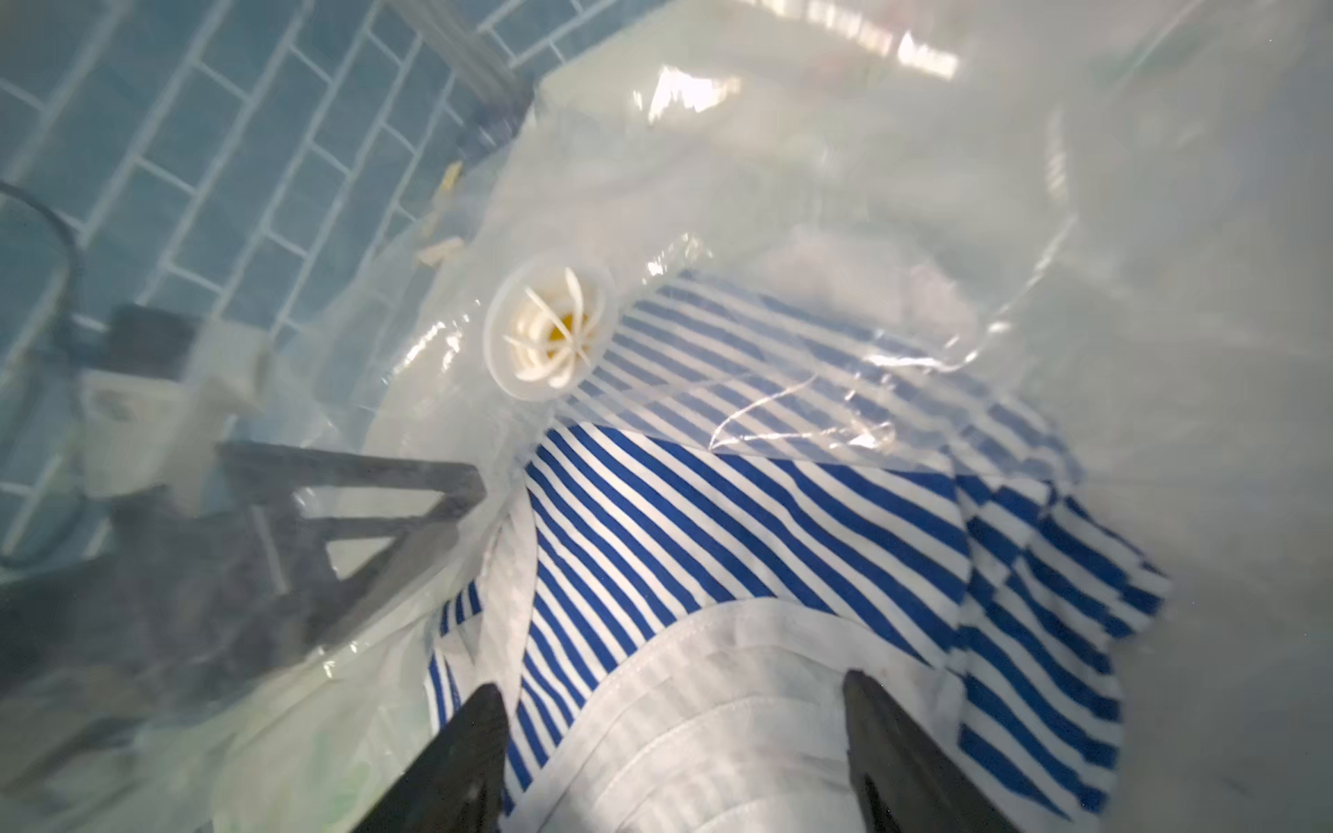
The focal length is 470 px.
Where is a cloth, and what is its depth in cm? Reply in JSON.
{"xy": [895, 516], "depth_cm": 15.0}
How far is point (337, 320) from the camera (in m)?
0.48
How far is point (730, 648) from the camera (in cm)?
15.7
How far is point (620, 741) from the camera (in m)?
0.16
